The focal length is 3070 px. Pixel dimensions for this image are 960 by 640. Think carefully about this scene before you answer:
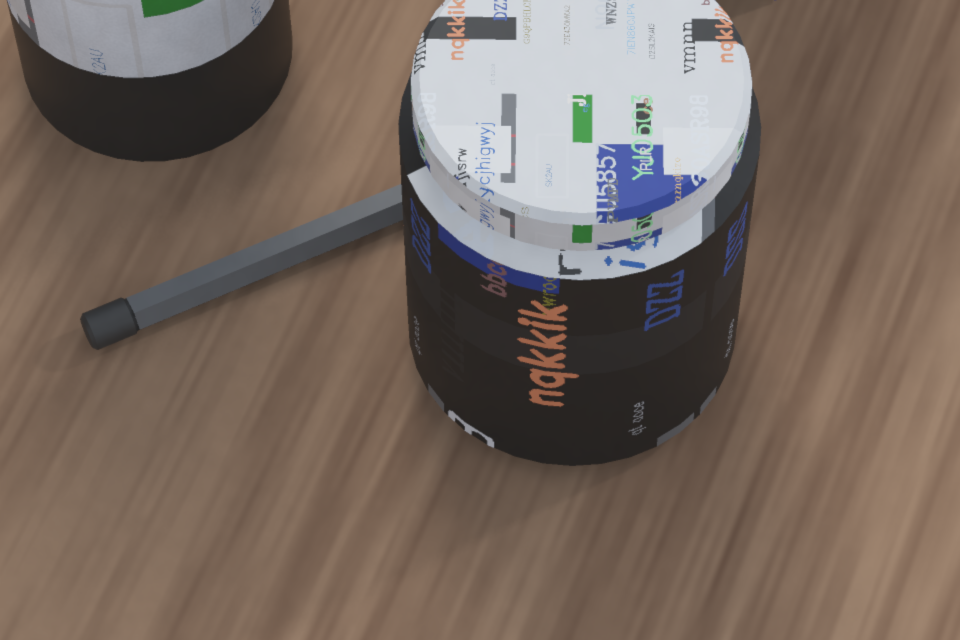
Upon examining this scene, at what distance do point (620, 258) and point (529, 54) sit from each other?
53mm

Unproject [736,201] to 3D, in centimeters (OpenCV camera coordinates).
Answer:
(6.0, -2.8, 71.9)

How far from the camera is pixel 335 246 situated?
82.2 centimetres

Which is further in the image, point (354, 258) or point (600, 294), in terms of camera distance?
point (354, 258)

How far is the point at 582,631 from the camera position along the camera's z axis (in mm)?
770

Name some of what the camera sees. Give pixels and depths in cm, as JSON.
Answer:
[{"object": "pencil", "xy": [240, 268], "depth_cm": 81.4}]

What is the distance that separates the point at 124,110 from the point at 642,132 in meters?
0.177

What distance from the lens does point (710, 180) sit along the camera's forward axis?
2.306 feet

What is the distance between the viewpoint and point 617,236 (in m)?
0.701

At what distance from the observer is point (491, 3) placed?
2.379ft

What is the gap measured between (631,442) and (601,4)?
120 mm

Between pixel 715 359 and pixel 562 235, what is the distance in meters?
0.093

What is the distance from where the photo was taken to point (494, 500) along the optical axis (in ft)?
2.589

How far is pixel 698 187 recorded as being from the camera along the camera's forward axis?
2.298 feet

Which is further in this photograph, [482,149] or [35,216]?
[35,216]

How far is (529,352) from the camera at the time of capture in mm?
741

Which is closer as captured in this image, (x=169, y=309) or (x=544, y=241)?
(x=544, y=241)

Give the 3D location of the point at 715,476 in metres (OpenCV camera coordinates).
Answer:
(0.061, 0.040, 0.792)
